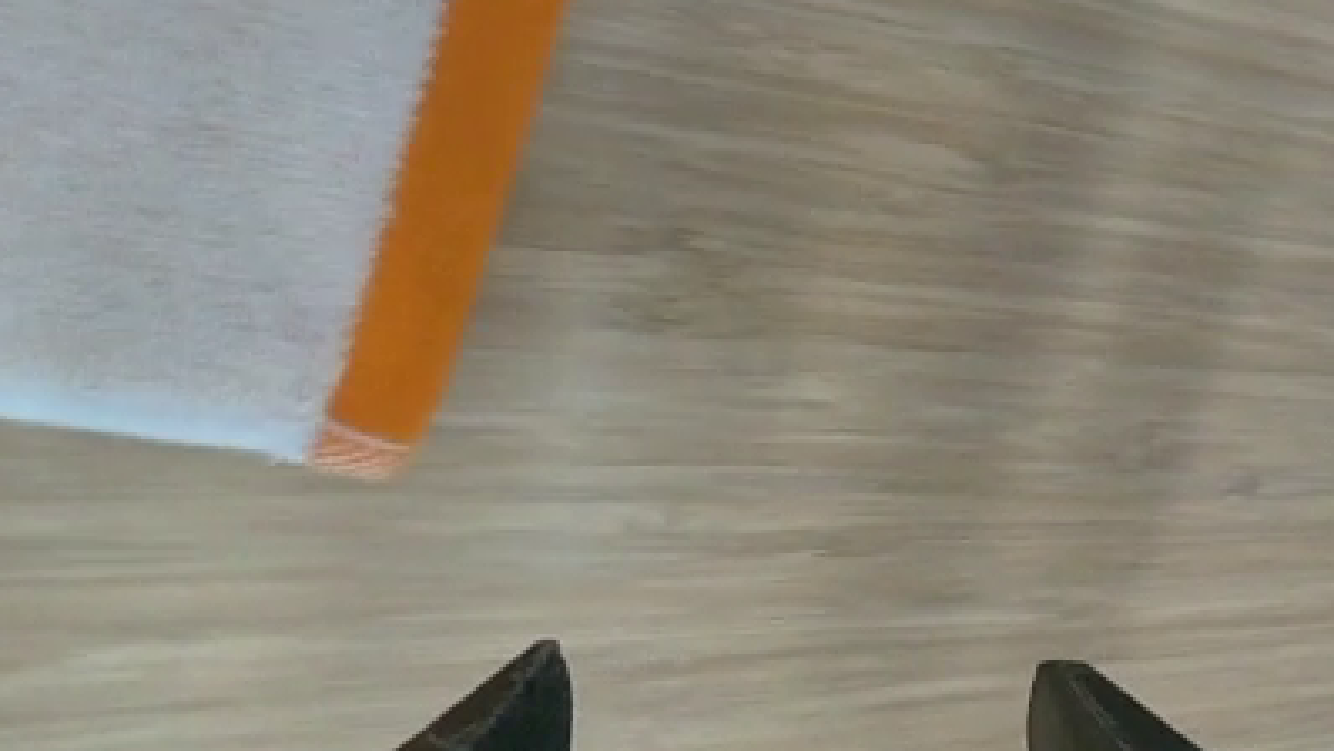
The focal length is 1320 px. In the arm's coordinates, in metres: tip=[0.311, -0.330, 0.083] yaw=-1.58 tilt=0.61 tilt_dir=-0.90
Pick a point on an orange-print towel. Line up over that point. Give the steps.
Orange-print towel: pixel (162, 15)
Going straight down, the gripper lands at: (597, 450)
Offset right in the picture ≈ -0.047 m
Offset up in the picture ≈ 0.067 m
Picture right, in the arm's axes = (cos(yaw), sin(yaw)) = (cos(-1.58), sin(-1.58)) = (-0.009, -1.000)
Picture up, in the arm's axes = (-sin(yaw), cos(yaw)) = (1.000, -0.009)
Move = offset right × picture right + offset up × picture up = -0.047 × (-0.009, -1.000) + 0.067 × (1.000, -0.009) = (0.067, 0.046) m
Goal = tip + move = (0.311, -0.330) + (0.067, 0.046) = (0.378, -0.284) m
Length of the move = √(0.067² + 0.046²) = 0.081 m
Lined up to begin with (within 0.02 m)? 0.081 ≥ 0.02, so no
